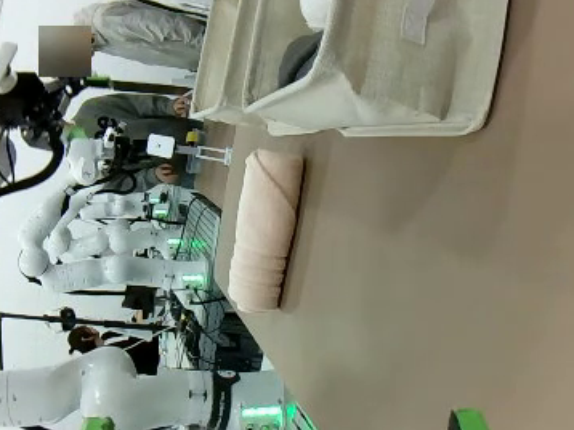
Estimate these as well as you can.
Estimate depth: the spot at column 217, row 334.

89.2 inches.

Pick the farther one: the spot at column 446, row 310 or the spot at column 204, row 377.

The spot at column 204, row 377.

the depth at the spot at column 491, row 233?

14.6 inches.

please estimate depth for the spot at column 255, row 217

29.2 inches.

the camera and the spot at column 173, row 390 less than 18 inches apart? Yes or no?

No.

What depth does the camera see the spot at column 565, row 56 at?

12.6 inches.

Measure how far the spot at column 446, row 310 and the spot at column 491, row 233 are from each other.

2.8 inches.

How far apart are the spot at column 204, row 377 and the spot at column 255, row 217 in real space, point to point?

19.1 inches.

